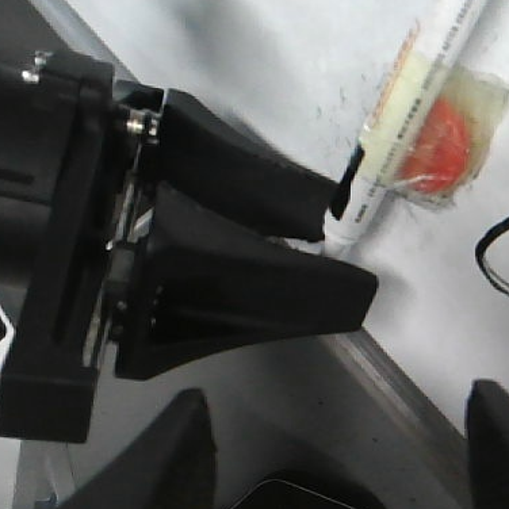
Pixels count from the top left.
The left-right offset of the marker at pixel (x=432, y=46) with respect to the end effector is 2.9 centimetres to the right.
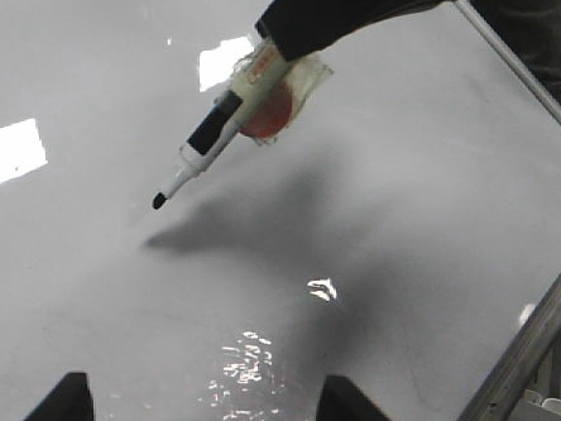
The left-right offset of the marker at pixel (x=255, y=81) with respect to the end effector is 2.4 centimetres to the right.
